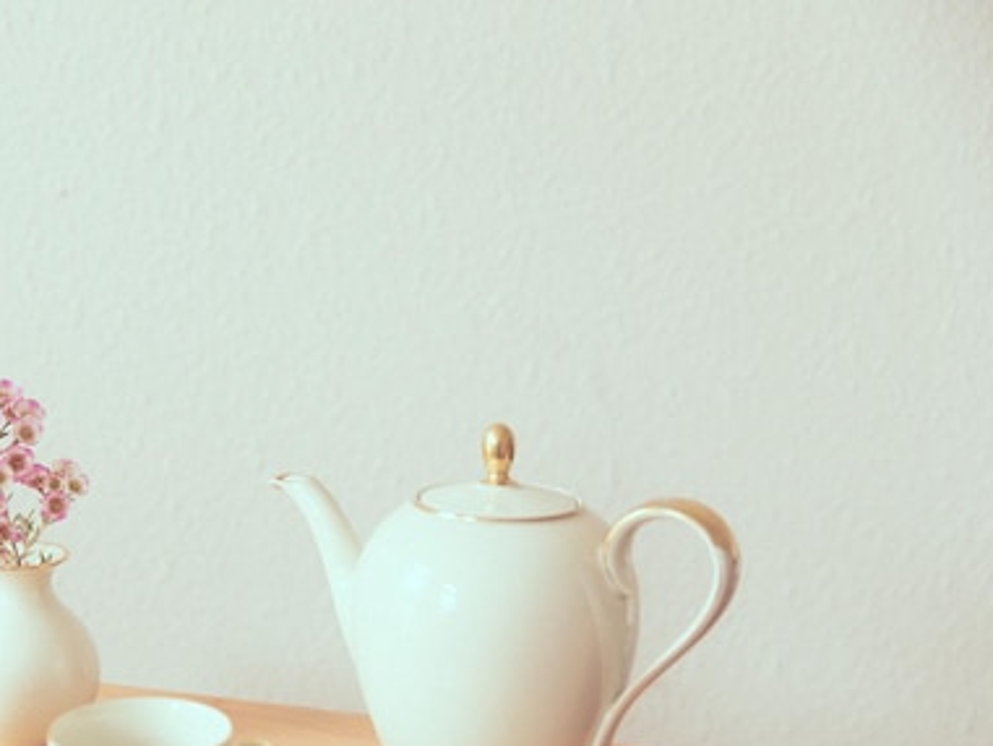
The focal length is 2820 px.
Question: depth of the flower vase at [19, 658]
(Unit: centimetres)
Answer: 141.8 cm

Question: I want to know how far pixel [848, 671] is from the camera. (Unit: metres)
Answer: 1.538 m

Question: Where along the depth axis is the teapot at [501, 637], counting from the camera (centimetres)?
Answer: 128.0 cm

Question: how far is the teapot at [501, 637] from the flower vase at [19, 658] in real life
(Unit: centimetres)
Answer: 26.6 cm

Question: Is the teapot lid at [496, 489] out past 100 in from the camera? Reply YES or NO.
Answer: NO

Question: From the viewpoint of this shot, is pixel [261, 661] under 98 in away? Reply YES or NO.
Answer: YES

